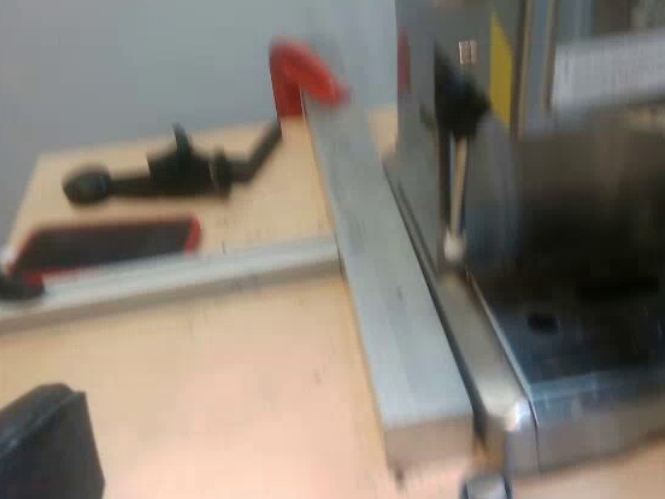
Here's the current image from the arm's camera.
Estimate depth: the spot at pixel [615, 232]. 47.4 cm.
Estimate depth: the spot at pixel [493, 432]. 39.7 cm.
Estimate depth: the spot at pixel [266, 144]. 72.0 cm.
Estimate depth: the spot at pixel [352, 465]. 43.8 cm.
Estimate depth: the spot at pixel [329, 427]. 46.2 cm.
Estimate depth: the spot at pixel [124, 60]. 79.8 cm.
